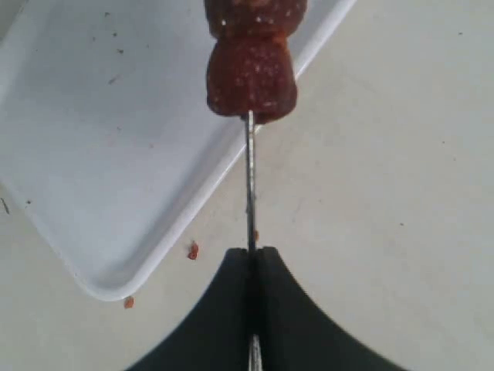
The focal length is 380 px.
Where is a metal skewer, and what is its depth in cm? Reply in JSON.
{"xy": [249, 121], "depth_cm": 10.0}
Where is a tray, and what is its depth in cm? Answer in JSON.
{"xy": [116, 152], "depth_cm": 22.9}
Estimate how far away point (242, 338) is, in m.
0.073
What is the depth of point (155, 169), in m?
0.217
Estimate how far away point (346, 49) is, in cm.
18.2
